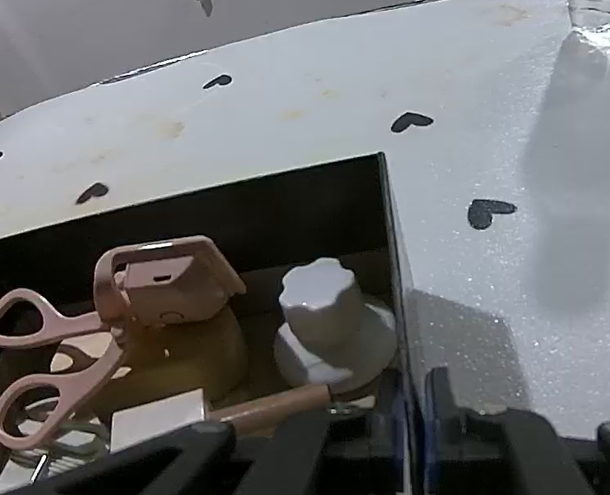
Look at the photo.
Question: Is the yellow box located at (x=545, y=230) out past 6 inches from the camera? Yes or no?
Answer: I don't see a yellow box.

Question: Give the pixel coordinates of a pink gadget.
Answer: (x=168, y=286)

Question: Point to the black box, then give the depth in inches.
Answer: (x=160, y=212), 9.7 inches

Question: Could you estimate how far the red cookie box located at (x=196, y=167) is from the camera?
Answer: I can't tell, because I don't see any red cookie box.

